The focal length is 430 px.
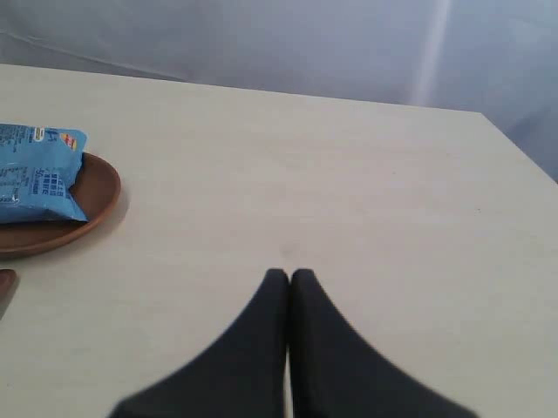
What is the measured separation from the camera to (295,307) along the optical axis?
3.76 inches

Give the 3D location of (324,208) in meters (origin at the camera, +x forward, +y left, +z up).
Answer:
(0.442, -0.048, -0.018)

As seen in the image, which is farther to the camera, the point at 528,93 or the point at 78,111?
the point at 528,93

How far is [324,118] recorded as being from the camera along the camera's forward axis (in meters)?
0.617

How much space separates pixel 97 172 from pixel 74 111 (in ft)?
0.537

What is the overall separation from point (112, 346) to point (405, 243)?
0.270 metres

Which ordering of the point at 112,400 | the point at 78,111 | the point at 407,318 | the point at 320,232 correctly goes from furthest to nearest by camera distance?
the point at 78,111 > the point at 320,232 > the point at 407,318 > the point at 112,400

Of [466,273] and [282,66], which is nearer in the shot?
[466,273]

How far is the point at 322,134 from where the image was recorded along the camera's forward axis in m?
0.576

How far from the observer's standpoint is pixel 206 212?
0.411 meters

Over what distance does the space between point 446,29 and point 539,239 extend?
0.562 metres

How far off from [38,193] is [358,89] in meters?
0.744

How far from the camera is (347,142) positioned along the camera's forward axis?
1.860ft

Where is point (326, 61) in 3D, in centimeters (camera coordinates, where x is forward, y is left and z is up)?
(91.9, -10.3, 27.7)

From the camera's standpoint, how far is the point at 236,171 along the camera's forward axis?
47.4cm

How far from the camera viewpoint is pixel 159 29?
892 mm

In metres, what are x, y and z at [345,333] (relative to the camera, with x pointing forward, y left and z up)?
(0.083, -0.013, -0.027)

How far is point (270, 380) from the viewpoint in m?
0.064

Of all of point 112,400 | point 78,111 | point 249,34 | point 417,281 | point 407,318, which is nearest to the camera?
point 112,400

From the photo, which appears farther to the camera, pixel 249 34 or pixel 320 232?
pixel 249 34

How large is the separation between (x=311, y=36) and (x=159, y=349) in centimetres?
75.4

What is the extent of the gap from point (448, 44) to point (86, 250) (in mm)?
806

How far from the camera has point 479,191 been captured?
1.671 feet
